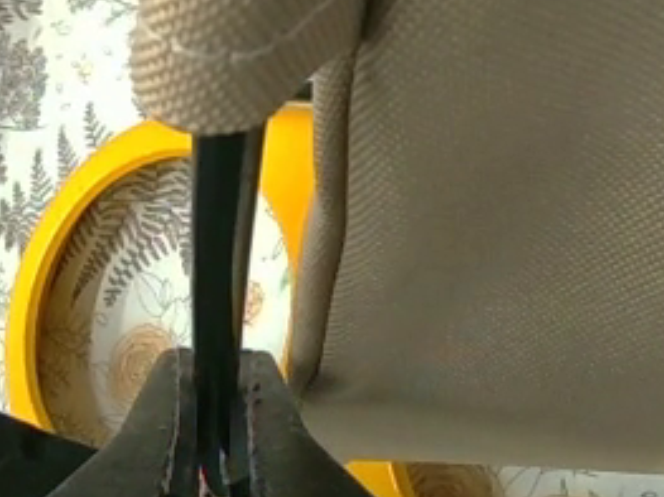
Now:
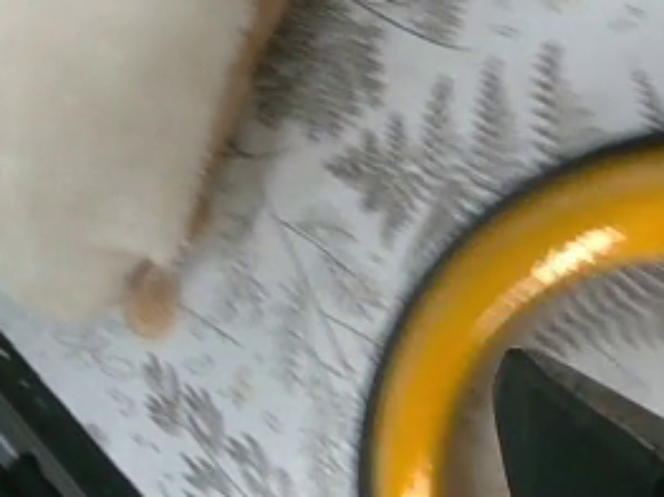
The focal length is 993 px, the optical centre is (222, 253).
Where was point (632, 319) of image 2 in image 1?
[156, 244]
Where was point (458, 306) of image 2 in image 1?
[26, 256]
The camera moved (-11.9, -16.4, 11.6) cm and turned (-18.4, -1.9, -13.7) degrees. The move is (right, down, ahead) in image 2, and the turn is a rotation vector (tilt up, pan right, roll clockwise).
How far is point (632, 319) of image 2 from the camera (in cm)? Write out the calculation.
Match in image 1: (156, 244)
Lens distortion: small
With the camera's turn undone = (156, 244) rotated by (18.4, 1.9, 13.7) degrees = (230, -97)
Parallax in y = -97 - 319 = -416 px
Pixels from centre = -97 - 253 = -350 px
Depth = (focal length × move down - pixels from centre × move ahead) / parallax = (993 × (-16.4) - (-350) × 11.6) / (-416) = (-16285.2 - (-4060)) / (-416) = -12225.2 / (-416) = 29.4 cm
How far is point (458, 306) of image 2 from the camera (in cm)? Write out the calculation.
Match in image 1: (26, 256)
Lens distortion: small
With the camera's turn undone = (26, 256) rotated by (18.4, 1.9, 13.7) degrees = (94, -116)
Parallax in y = -116 - 306 = -422 px
Pixels from centre = -116 - 253 = -369 px
Depth = (focal length × move down - pixels from centre × move ahead) / parallax = (993 × (-16.4) - (-369) × 11.6) / (-422) = (-16285.2 - (-4280.4)) / (-422) = -12004.8 / (-422) = 28.4 cm
